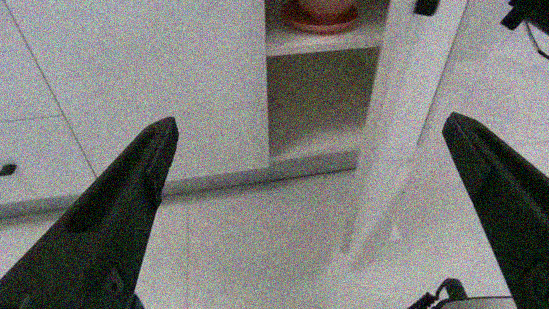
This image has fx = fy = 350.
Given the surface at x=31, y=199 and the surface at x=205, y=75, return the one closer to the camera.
I'd say the surface at x=205, y=75.

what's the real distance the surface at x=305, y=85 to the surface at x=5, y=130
It comes to 71.6 centimeters.

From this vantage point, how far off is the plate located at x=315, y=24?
About 71.6 centimeters from the camera.

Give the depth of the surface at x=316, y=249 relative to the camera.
Depth: 81.9 centimeters.

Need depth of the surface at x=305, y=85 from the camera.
The surface at x=305, y=85 sits about 104.1 centimeters away.

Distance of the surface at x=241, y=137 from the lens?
Somewhere near 77.5 centimeters.

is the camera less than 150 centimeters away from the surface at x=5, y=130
Yep.

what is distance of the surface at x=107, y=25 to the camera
About 58.2 centimeters from the camera.

